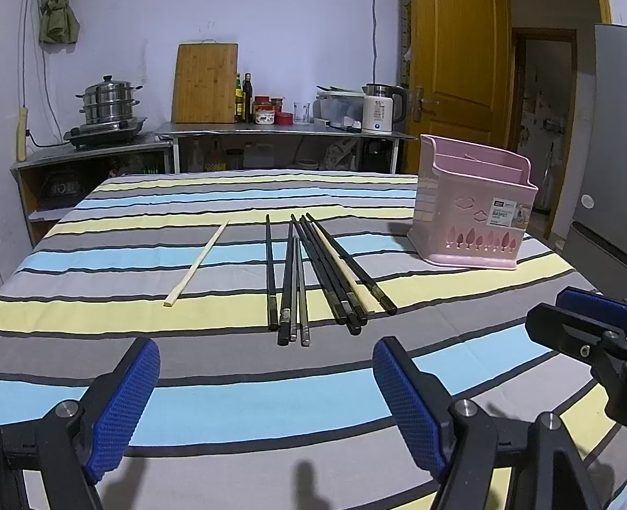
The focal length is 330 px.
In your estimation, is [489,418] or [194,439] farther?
[194,439]

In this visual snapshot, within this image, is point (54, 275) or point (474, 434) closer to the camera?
point (474, 434)

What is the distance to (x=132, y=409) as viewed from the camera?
79 mm

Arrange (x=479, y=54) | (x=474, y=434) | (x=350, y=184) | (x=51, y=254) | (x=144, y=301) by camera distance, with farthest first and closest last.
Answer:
(x=479, y=54) → (x=350, y=184) → (x=51, y=254) → (x=144, y=301) → (x=474, y=434)

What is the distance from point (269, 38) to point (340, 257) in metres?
1.612

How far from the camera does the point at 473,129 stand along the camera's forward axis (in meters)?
1.714

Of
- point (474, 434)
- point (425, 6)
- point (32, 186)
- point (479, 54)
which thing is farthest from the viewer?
point (479, 54)

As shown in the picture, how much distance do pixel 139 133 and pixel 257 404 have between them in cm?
151.6

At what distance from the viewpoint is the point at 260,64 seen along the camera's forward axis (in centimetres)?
151.9

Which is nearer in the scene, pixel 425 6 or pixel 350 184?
pixel 350 184

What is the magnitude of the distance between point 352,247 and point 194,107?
145.0 cm

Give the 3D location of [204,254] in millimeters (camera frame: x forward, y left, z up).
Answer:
(343, 118, 0)

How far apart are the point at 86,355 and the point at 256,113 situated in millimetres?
1581

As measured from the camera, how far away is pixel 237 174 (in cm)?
65.9

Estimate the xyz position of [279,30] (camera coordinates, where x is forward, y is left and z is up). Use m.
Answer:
(1.464, 0.141, 1.205)

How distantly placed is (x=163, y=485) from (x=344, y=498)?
0.094 metres

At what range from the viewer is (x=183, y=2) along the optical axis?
1.231 m

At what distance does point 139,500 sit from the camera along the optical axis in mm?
115

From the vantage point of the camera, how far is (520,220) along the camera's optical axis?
353 mm

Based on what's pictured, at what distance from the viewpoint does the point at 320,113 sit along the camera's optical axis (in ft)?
5.597

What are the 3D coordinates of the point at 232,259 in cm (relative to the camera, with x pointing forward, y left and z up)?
(34.2, 8.6, -0.5)

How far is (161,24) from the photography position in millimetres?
1251

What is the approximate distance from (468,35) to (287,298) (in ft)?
6.401
